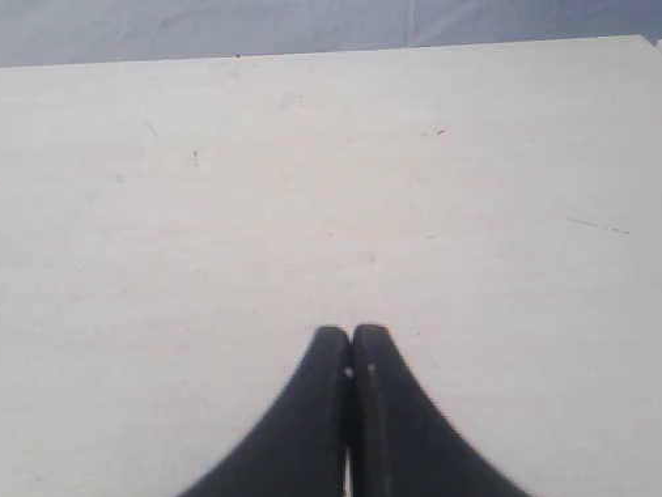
Comparing the point at (452, 114) with the point at (158, 300), the object at greater depth is the point at (452, 114).
Comparing the point at (302, 25) with the point at (323, 365), the object at greater depth is the point at (302, 25).
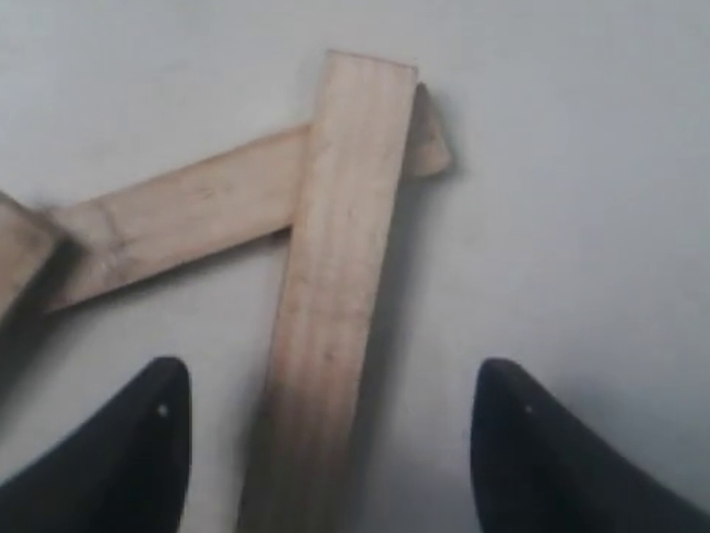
Comparing the point at (390, 277) with the point at (494, 517), the object at greater depth is the point at (390, 277).
